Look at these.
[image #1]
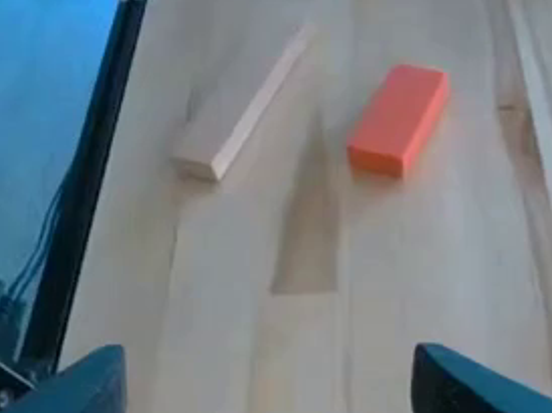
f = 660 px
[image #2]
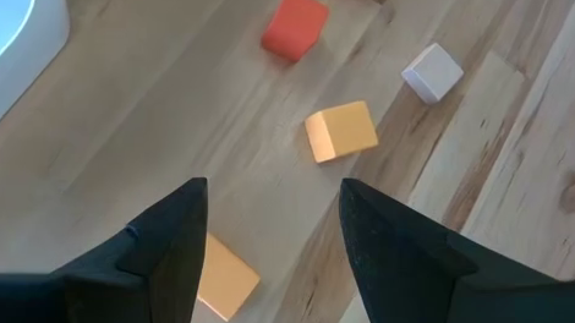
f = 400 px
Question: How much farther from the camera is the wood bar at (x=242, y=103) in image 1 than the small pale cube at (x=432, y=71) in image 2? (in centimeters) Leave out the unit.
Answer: 9.0

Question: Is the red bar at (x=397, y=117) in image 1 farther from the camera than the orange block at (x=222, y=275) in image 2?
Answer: yes

